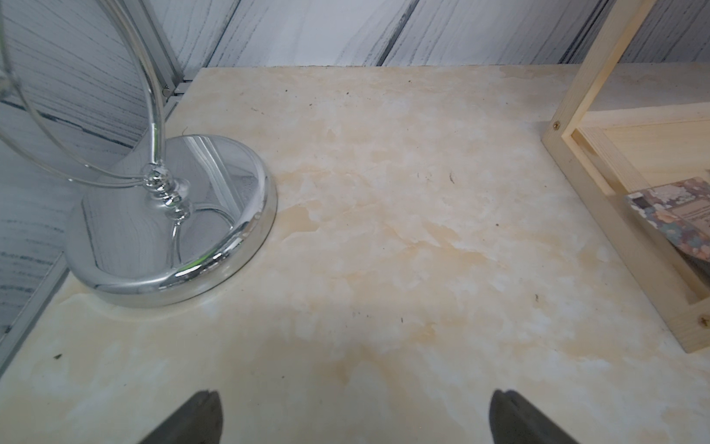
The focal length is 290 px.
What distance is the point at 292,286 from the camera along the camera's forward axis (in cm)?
18.7

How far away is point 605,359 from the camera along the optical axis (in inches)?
6.38

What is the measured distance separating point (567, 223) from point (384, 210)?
0.436 ft

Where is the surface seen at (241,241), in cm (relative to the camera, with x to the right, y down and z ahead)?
(-7.7, 1.3, 19.4)

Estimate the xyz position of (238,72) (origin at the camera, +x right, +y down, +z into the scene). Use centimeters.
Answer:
(-14.3, -16.9, 35.7)

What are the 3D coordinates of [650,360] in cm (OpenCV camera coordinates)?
(16.3, 7.1, 16.2)

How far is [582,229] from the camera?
21.5 cm

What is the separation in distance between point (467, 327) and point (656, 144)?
0.21 metres

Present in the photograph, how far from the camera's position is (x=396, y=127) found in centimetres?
28.7

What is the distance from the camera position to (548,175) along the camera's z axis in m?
0.25

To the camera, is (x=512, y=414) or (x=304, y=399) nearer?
(x=512, y=414)

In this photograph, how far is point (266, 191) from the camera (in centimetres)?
22.2

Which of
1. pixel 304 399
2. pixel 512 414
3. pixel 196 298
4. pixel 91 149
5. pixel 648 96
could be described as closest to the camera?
pixel 512 414

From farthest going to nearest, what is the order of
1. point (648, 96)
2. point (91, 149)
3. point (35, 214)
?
point (648, 96) > point (91, 149) > point (35, 214)

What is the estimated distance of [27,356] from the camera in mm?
158

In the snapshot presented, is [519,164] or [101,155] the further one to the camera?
[101,155]

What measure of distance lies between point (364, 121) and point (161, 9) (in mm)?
253

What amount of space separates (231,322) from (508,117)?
0.30 meters

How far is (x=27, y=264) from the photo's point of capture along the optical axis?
0.23 m

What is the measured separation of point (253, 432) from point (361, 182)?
174mm

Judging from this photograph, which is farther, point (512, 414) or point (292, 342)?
point (292, 342)

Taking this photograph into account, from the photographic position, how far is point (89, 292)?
0.18m

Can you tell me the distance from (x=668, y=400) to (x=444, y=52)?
35.3 cm
